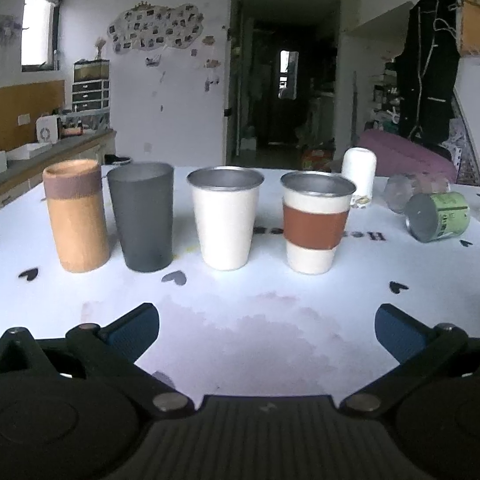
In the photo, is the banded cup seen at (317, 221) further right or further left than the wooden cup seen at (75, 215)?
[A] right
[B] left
A

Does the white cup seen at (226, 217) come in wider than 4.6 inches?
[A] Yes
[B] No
B

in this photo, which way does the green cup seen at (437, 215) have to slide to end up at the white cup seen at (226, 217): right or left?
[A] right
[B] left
B

